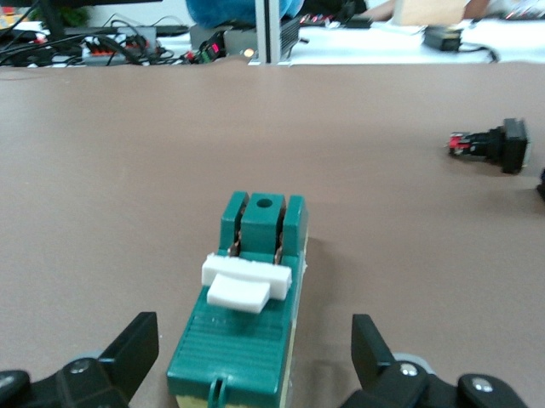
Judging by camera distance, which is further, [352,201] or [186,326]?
[352,201]

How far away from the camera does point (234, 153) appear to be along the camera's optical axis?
33.6cm

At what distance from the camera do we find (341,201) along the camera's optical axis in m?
0.262

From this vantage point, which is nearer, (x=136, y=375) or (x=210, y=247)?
(x=136, y=375)

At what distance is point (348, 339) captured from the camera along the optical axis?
0.163 meters

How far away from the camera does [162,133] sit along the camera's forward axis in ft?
1.256

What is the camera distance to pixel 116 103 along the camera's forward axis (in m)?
0.483

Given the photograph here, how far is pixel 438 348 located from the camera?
0.158m

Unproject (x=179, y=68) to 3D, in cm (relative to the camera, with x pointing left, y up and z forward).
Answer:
(18.9, 27.4, 64.5)

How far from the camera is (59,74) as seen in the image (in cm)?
64.6

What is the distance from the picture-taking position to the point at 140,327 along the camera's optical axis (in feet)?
0.439

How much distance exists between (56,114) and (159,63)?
0.325m

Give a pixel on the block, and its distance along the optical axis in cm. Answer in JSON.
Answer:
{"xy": [242, 348], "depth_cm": 13.0}

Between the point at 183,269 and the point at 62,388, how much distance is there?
0.111 m

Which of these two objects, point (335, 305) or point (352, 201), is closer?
point (335, 305)

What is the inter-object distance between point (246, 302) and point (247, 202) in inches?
2.65

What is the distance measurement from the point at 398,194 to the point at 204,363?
20.3cm

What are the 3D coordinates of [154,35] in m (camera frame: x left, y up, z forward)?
(0.291, 0.417, 0.791)
